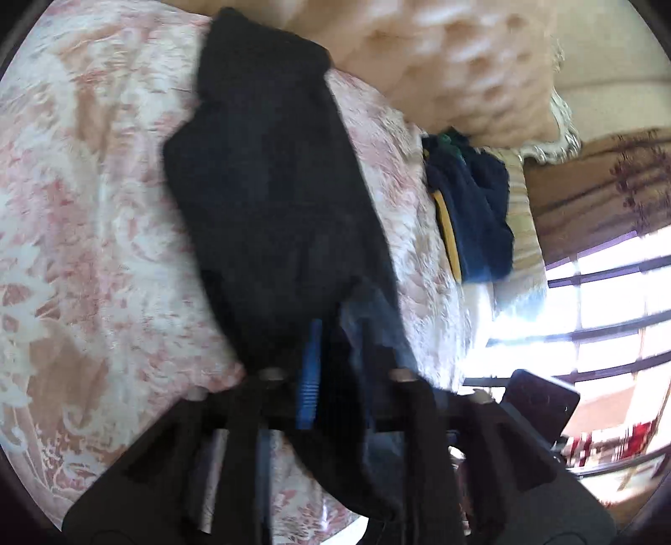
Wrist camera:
In this image, the depth of the spot at pixel (427,403) is roughly 6.0 centimeters.
Between the spot at pixel (297,108) and the spot at pixel (290,187), the distance is 9.0 centimeters.
Checking the spot at pixel (204,285) against the spot at pixel (297,108), the one with less depth is the spot at pixel (204,285).
Between the spot at pixel (290,187) and the spot at pixel (432,170), the object deeper in the scene is the spot at pixel (432,170).
The spot at pixel (442,165) lies at roughly 50.3 centimeters from the camera.
